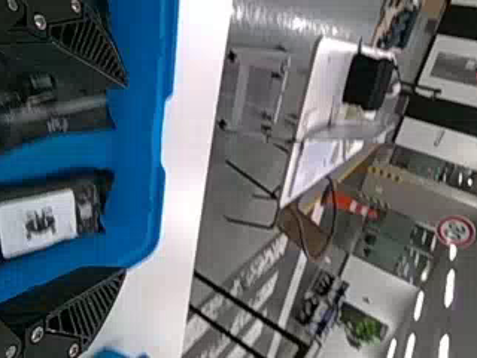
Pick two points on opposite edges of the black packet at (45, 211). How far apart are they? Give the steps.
Real span ≈ 6.6 cm
Opposite edges: (41, 181), (51, 244)
Span in pixels = √((51 - 41)² + (244 - 181)²) = 64 px
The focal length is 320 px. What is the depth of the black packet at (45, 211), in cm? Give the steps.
Distance = focal length · real span / span in pixels = 320 · 6.6 / 64 = 33.0 cm
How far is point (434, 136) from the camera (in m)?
8.751
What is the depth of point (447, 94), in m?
8.151
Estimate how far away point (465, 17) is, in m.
7.395
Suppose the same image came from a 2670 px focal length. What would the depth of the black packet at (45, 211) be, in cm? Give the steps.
Distance = focal length · real span / span in pixels = 2670 · 6.6 / 64 = 275.3 cm
